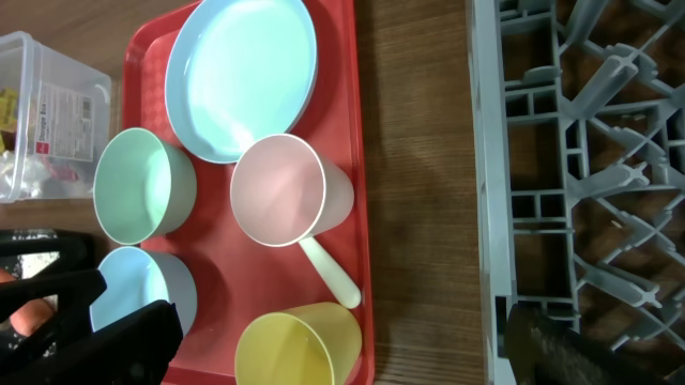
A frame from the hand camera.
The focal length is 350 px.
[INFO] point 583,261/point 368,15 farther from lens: Point 368,15
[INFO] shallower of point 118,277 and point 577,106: Point 577,106
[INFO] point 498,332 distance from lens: 16.3 centimetres
